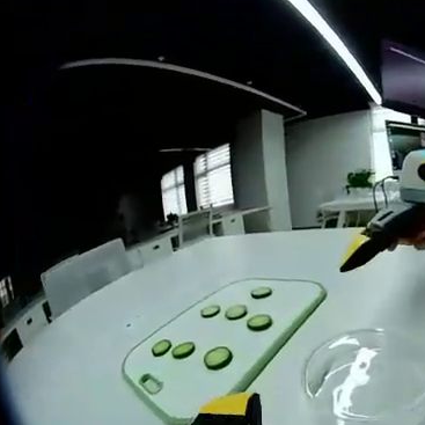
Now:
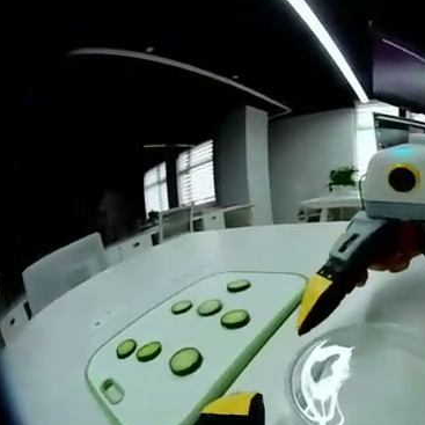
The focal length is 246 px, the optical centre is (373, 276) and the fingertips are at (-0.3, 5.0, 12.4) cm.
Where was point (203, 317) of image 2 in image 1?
[230, 321]
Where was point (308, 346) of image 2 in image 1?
[322, 346]
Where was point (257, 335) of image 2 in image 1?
[279, 336]
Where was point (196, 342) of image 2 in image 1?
[226, 342]
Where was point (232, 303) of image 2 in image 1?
[256, 309]
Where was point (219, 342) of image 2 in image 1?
[246, 342]
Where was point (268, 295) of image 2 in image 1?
[288, 301]
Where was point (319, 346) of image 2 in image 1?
[330, 346]
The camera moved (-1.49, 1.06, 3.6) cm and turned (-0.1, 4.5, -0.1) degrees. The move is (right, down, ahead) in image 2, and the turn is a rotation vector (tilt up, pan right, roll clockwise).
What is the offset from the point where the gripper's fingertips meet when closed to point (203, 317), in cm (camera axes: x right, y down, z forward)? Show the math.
In image 1: (230, 321)
Lens distortion: too large to triangulate
Estimated depth ~ 21.4 cm
Right of the camera ~ -18.2 cm
Down from the camera ~ 4.4 cm
Offset = (right, down, depth) - fingertips = (-18.2, 4.4, 21.4) - (-0.3, 5.0, 12.4) = (-17.9, -0.6, 9.0) cm
Would closing now pinch that exact spot? no
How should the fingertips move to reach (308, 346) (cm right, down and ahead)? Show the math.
In image 1: (322, 346)
Lens distortion: small
Corrected for the turn = (322, 346) rotated by (0.1, -4.5, 0.1) degrees = (301, 347)
Parallax in x = 301 - 308 = -7 px, too small to triangulate
Estimated depth ~ 18.8 cm
Right of the camera ~ -5.2 cm
Down from the camera ~ 5.7 cm
Offset = (right, down, depth) - fingertips = (-5.2, 5.7, 18.8) - (-0.3, 5.0, 12.4) = (-4.9, 0.7, 6.4) cm
Would closing now pinch that exact spot? no
